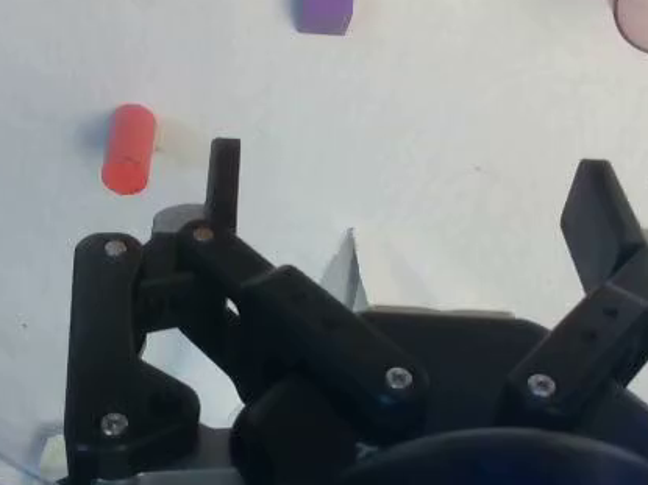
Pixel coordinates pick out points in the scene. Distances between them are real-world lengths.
Query: Judging from the image, how far is point x=356, y=117 from point x=350, y=164?
Result: 1.5 inches
Query: Checking: how far is point x=452, y=206 from my camera right now?
Result: 26.9 inches
Query: How far from the camera would you say point x=350, y=164 is?
Result: 25.8 inches
Query: distance from camera to point x=356, y=117?
Result: 24.8 inches
Query: Looking at this photo, what's the depth of point x=531, y=203?
Result: 26.9 inches
Query: Quick one: depth of point x=41, y=348?
Result: 30.6 inches
Query: distance between point x=41, y=348 and point x=531, y=203?
Result: 16.1 inches
Query: Based on this photo, what's the distance between point x=452, y=206 and point x=236, y=92?
Result: 7.0 inches
